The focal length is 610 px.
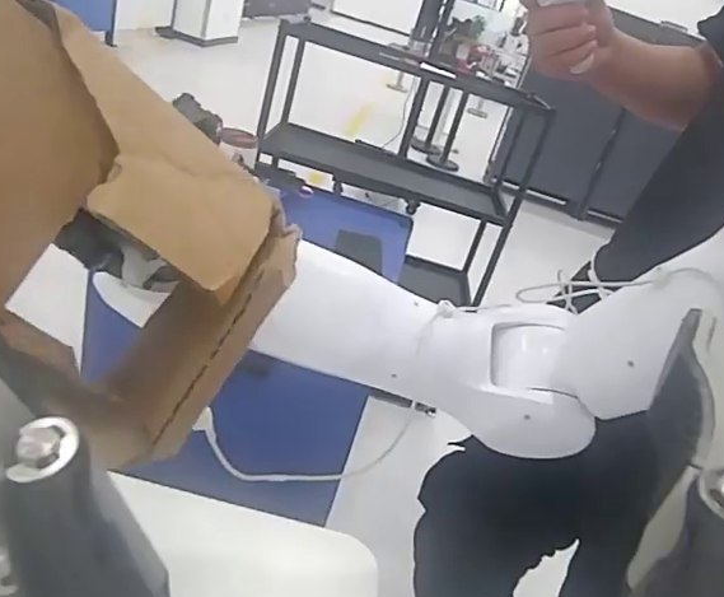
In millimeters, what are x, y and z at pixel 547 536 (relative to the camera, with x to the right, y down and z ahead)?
(257, 330, 832)

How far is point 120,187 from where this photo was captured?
134mm

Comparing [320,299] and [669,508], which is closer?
[669,508]

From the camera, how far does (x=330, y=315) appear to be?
41.1cm

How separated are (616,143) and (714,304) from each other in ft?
15.21

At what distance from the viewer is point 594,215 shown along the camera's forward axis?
4973 millimetres

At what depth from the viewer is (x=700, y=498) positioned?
78 mm

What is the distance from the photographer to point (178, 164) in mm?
143

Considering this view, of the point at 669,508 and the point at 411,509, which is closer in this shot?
the point at 669,508

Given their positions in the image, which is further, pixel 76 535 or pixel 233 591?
pixel 233 591

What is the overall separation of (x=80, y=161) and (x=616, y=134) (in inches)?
190.77

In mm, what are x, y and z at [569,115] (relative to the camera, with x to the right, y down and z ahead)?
(1560, -1378, 4461)

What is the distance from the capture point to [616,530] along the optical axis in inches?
28.02

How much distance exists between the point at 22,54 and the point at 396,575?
1.60m

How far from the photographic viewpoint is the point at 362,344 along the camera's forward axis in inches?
16.54

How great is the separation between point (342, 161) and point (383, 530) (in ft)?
3.52

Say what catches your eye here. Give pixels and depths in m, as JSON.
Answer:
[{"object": "carton", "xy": [23, 159], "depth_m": 0.134}]

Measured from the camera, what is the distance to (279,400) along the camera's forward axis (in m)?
0.83
